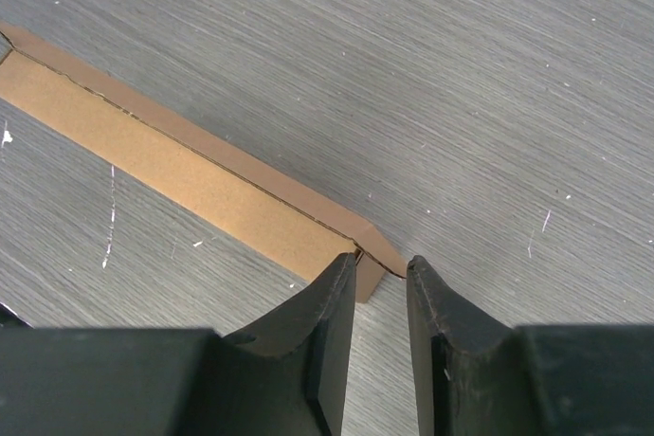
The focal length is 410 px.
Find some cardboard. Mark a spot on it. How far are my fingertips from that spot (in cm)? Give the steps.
Where the fingertips would meet: pixel (378, 263), depth ≈ 14.9 cm
Cardboard: pixel (206, 174), depth ≈ 16.6 cm
Ahead = object depth - fingertip depth = 16.6 - 14.9 = 1.7 cm
Right of the fingertips ≈ -7.0 cm
Down from the fingertips ≈ -3.4 cm
Straight-line distance = sqrt(ahead^2 + right^2 + down^2) = sqrt(1.7^2 + (-7.0)^2 + (-3.4)^2) = 8.0 cm
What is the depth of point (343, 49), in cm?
33.5
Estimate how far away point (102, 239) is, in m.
0.309
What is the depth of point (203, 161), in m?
0.165
